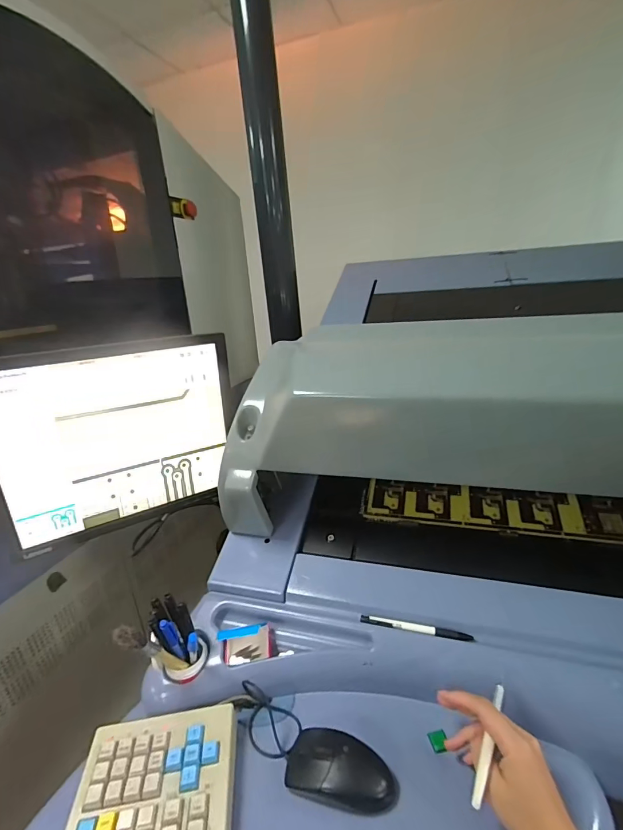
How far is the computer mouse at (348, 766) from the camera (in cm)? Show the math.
Opposite edges: (287, 753), (398, 793)
True size parallel to the image plane ≈ 12.5 cm
Size in pixels = √((398 - 287)² + (793 - 753)²) = 118 px
Focal length ≈ 390 px
Depth = focal length · true size / size in pixels = 390 · 12.5 / 118 = 41.3 cm
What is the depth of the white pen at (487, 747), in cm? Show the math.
Opposite edges: (501, 684), (473, 809)
True size parallel to the image plane ≈ 12.2 cm
Size in pixels = √((501 - 473)² + (809 - 684)²) = 128 px
Depth = focal length · true size / size in pixels = 390 · 12.2 / 128 = 37.2 cm
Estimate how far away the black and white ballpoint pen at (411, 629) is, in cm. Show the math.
Opposite edges: (360, 618), (473, 638)
True size parallel to the image plane ≈ 14.8 cm
Size in pixels = √((473 - 360)² + (638 - 618)²) = 115 px
Depth = focal length · true size / size in pixels = 390 · 14.8 / 115 = 50.2 cm
